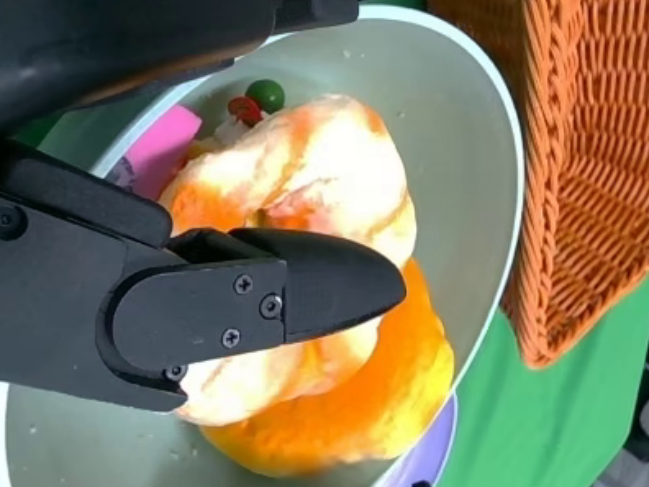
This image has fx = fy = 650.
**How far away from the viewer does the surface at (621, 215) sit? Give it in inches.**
Roughly 16.8 inches.

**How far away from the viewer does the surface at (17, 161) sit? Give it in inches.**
Roughly 3.5 inches.

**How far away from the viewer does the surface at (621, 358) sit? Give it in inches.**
Roughly 28.1 inches.

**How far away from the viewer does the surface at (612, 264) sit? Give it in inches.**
Roughly 15.8 inches.

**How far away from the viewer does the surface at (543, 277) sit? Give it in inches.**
Roughly 12.3 inches.

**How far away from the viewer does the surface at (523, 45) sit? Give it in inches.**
Roughly 9.4 inches.

